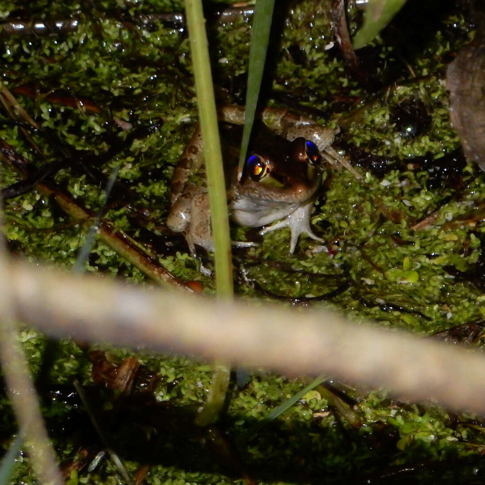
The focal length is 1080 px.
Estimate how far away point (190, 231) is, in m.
0.312
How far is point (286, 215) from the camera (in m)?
0.333
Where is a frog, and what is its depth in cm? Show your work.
Pixel: (259, 179)
Edge pixels: (167, 220), (335, 138)
Apparent span = √((335 − 167)² + (220 − 138)²) = 187 px
Actual span ≈ 5.7 cm
Depth = focal length × actual span ÷ apparent span = 1080 × 5.7 ÷ 187 = 32.9 cm
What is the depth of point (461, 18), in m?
0.339
